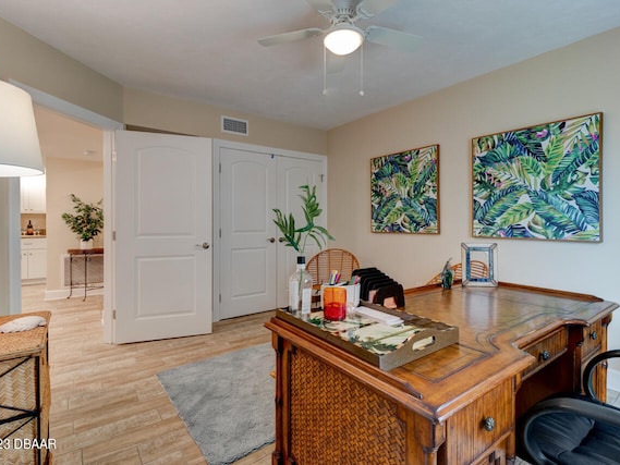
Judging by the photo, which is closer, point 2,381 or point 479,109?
point 2,381

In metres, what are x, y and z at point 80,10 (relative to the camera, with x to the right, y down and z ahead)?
(-1.41, -1.37, 2.02)

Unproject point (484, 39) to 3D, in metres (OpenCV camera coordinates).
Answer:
(1.24, -1.37, 2.26)

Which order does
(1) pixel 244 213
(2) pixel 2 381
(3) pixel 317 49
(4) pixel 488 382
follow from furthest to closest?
(1) pixel 244 213, (3) pixel 317 49, (2) pixel 2 381, (4) pixel 488 382

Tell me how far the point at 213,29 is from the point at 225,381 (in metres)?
2.49

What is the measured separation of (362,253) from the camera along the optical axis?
405 centimetres

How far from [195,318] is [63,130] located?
296 cm

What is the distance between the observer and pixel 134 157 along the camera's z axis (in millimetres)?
3109

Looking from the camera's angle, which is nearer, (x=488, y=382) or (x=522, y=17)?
(x=488, y=382)

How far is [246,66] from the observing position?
274 centimetres

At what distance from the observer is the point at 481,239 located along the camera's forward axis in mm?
2848

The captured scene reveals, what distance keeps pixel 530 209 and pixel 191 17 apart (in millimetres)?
2803

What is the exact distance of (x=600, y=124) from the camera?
7.10ft

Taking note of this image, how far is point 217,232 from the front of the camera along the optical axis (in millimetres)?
3801

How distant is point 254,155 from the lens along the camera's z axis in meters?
4.01

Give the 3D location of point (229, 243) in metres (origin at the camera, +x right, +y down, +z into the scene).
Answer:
(-0.97, 0.13, 3.90)

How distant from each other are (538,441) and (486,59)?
2634mm

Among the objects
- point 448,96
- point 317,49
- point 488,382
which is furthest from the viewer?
point 448,96

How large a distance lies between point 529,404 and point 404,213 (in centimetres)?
219

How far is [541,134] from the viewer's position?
244 centimetres

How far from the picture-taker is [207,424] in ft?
6.25

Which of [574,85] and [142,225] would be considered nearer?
[574,85]

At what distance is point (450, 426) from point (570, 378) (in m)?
1.07
